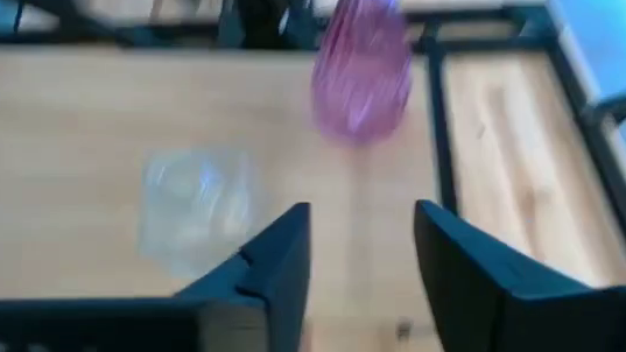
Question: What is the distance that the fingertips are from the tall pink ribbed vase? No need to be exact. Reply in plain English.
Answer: 15 cm, roughly.

